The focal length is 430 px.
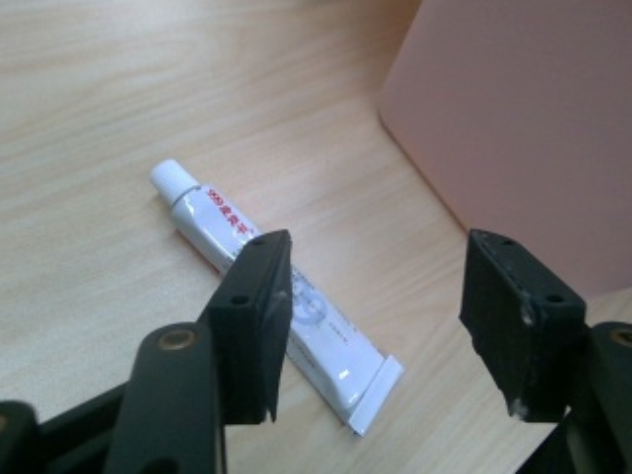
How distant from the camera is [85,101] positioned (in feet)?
0.645

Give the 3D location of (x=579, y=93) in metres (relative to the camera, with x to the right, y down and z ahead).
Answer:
(0.088, -0.048, 0.137)

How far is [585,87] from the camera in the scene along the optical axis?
5.30 inches

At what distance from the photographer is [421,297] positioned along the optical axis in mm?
199

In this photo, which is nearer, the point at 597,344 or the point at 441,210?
the point at 597,344

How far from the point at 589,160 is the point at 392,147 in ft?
0.339

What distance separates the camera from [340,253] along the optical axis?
0.198 metres

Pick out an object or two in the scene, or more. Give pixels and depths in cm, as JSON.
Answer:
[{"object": "white tube", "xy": [328, 332], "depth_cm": 16.7}]

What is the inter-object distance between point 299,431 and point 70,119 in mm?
163

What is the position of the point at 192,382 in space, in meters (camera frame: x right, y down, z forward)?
(-0.017, 0.020, 0.060)

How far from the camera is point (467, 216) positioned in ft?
0.690

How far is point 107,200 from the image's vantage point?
0.594 ft

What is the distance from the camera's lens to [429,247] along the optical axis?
211 millimetres

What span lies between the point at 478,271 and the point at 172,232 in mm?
132

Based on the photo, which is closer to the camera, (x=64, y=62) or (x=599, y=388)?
(x=599, y=388)

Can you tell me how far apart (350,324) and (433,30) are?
0.126m

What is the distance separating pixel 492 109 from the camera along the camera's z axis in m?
0.168

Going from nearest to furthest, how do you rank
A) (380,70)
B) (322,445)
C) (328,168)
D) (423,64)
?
1. (322,445)
2. (423,64)
3. (328,168)
4. (380,70)
